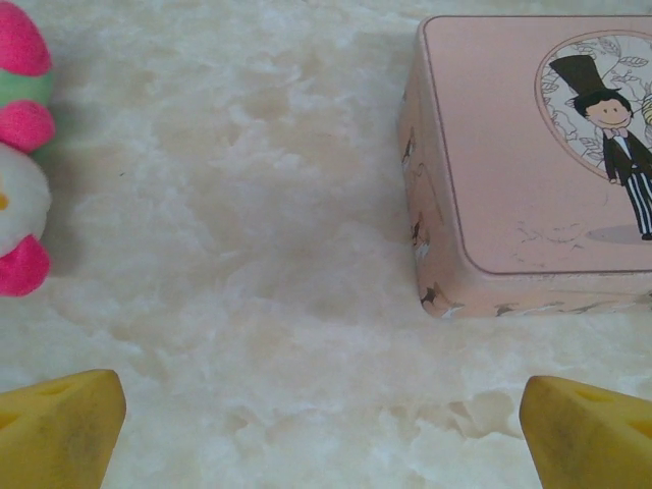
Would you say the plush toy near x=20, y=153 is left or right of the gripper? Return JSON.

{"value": "left"}

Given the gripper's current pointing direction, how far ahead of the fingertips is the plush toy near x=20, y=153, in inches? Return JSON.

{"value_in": 7.3}

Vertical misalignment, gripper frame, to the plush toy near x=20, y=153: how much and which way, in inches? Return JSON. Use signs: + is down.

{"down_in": -0.6}

